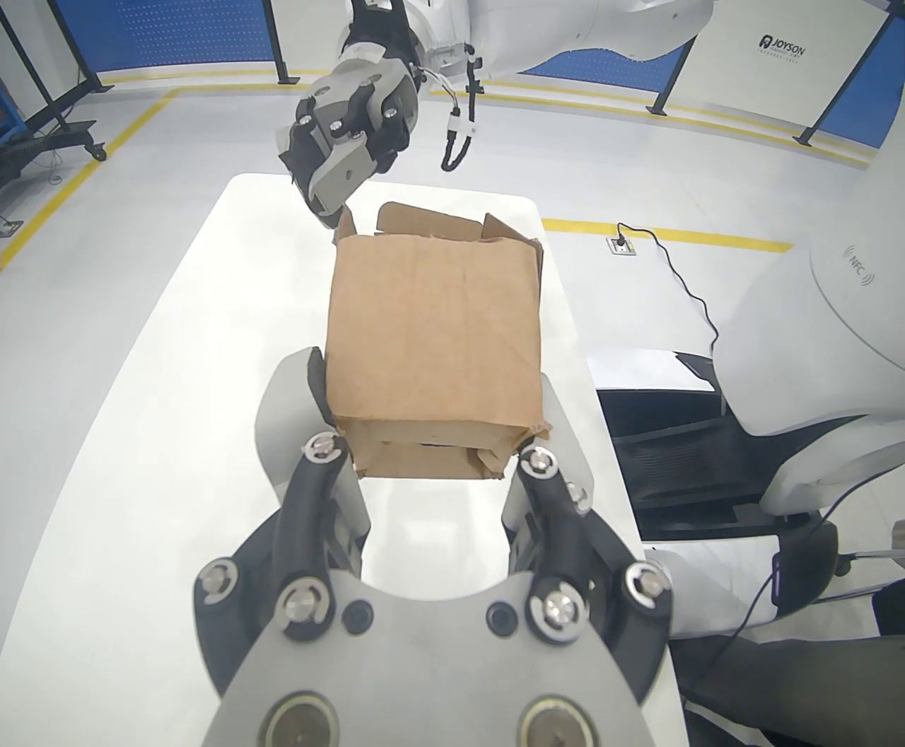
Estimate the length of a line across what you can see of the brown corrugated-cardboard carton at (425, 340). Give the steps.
Physical size ~ 7.2 cm
Edges: (327, 340), (539, 340)
Apparent size = 539 - 327 = 212 px
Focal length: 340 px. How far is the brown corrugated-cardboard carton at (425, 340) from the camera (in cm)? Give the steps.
Depth = focal length * physical size / apparent size = 340 * 7.2 / 212 = 11.5 cm
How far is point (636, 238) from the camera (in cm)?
165.9
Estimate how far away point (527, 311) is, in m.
0.119
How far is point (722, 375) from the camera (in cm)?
44.2
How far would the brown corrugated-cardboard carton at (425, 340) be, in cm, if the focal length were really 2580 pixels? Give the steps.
Depth = focal length * physical size / apparent size = 2580 * 7.2 / 212 = 87.6 cm
